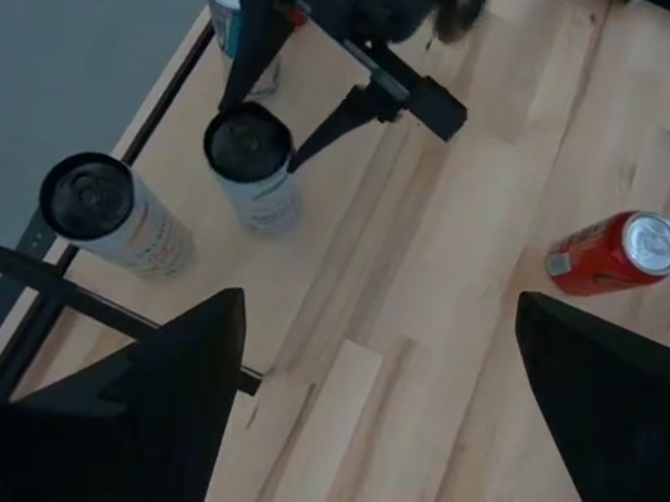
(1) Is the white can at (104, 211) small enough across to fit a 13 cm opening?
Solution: yes
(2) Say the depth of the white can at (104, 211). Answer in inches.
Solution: about 11.3 in
